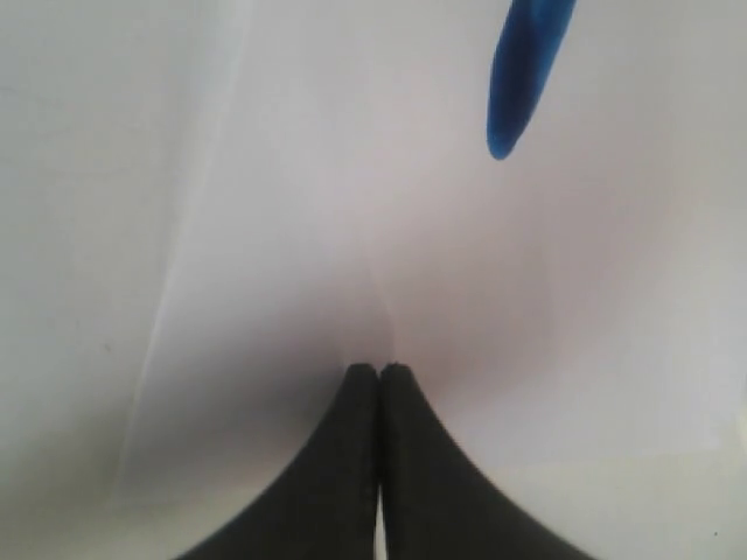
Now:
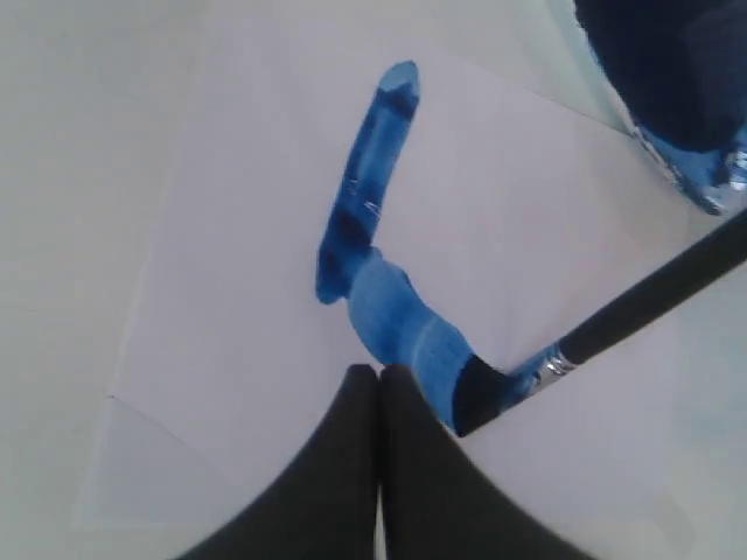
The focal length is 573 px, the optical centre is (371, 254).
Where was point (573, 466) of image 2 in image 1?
[676, 391]
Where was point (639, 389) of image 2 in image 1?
[743, 304]
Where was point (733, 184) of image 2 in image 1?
out of view
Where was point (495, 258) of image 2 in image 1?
[667, 123]
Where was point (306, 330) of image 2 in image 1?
[451, 201]
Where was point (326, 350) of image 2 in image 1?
[471, 234]
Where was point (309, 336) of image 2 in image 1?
[454, 210]
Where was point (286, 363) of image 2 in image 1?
[421, 249]
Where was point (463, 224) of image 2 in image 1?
[648, 65]
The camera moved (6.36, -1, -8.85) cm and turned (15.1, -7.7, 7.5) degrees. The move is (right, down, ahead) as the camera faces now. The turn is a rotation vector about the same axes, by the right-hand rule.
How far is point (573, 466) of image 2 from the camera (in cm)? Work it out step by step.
Match in image 1: (676, 391)
Lens distortion: small
Without the rotation = (676, 391) rotated by (-15.1, 7.7, -7.5) degrees = (853, 531)
Parallax in x = 853 − 573 = 280 px
Pixels from centre = 853 − 371 = 482 px
Depth = (focal length × move right − pixels from centre × move ahead) ÷ parallax = (573 × 6.36 − 482 × (-8.85)) ÷ 280 = (3644.28 − (-4265.7)) ÷ 280 = 7909.98 ÷ 280 = 28.2 cm
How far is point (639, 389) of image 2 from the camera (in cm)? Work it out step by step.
Match in image 1: (743, 304)
Lens distortion: small
Without the rotation = (743, 304) rotated by (-15.1, 7.7, -7.5) degrees = (903, 413)
Parallax in x = 903 − 639 = 264 px
Pixels from centre = 903 − 371 = 532 px
Depth = (focal length × move right − pixels from centre × move ahead) ÷ parallax = (573 × 6.36 − 532 × (-8.85)) ÷ 264 = (3644.28 − (-4708.2)) ÷ 264 = 8352.48 ÷ 264 = 31.6 cm
